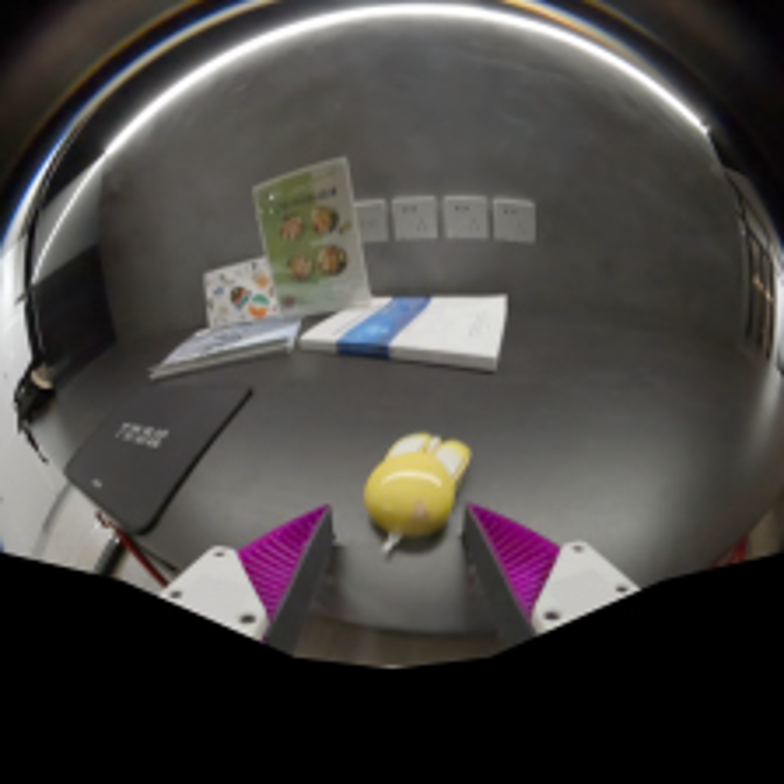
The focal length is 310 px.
[request] narrower than 80 mm, the yellow mouse? Format: JSON
[reply] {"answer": true}
